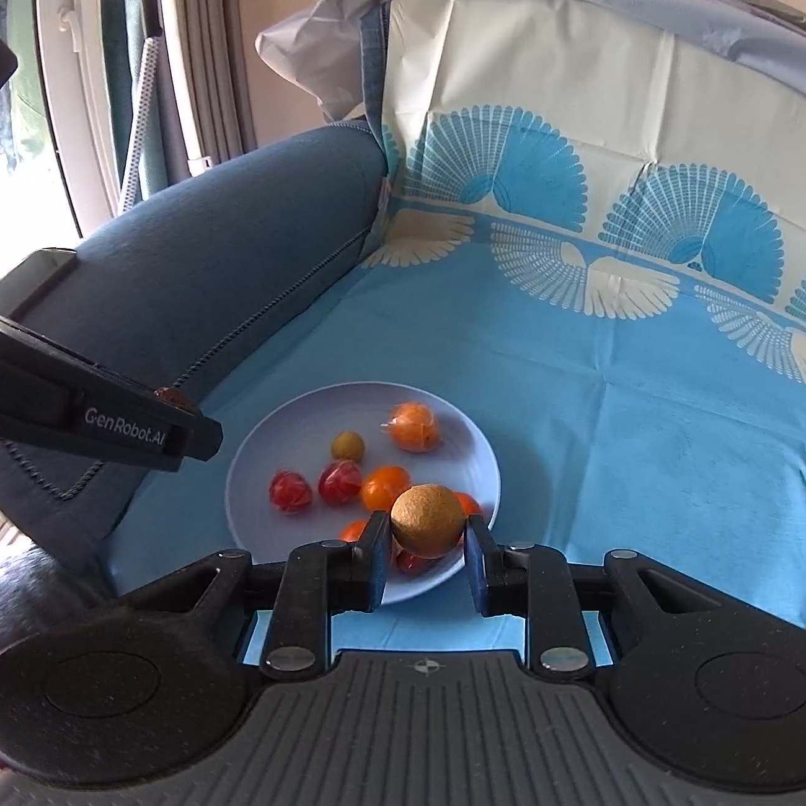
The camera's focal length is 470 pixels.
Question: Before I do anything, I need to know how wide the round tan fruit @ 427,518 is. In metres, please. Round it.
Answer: 0.02 m

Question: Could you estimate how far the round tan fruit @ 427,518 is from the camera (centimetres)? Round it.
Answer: Depth: 13 cm.

